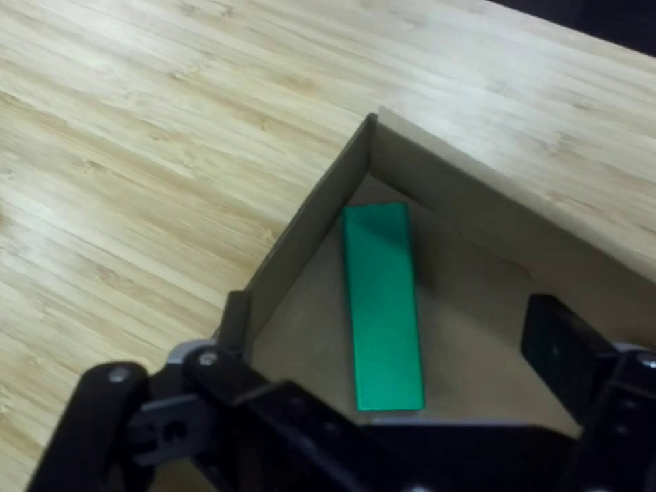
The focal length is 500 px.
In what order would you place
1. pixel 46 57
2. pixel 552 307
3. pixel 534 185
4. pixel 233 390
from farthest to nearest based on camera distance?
pixel 46 57, pixel 534 185, pixel 552 307, pixel 233 390

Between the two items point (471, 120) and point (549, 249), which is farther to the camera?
point (471, 120)

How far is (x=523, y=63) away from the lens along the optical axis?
0.25 m

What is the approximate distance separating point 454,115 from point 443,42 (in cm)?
3.8

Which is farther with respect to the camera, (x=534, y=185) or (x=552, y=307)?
(x=534, y=185)

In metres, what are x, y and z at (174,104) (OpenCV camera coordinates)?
(-0.082, -0.075, 0.262)

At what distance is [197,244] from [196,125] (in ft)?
0.21

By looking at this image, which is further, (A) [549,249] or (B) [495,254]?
(B) [495,254]

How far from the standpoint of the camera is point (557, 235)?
0.18 meters

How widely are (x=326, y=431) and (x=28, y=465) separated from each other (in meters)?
0.24

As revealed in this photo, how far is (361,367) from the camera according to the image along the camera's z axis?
220mm

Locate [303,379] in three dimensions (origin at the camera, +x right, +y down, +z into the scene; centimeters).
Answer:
(-1.2, 6.4, 24.0)

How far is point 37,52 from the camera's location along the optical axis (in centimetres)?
27.2

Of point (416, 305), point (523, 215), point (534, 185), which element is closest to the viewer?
point (523, 215)

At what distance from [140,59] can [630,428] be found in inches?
10.59

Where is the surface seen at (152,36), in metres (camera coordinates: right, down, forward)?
(-0.095, -0.113, 0.267)

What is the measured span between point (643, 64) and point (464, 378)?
170 millimetres

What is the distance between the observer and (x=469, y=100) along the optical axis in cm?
25.1

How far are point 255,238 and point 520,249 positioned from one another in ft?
0.40

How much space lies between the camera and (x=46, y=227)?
0.859 feet

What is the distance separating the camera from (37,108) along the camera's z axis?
0.27m

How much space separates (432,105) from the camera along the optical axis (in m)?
0.25

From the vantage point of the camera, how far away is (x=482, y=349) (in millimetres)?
238
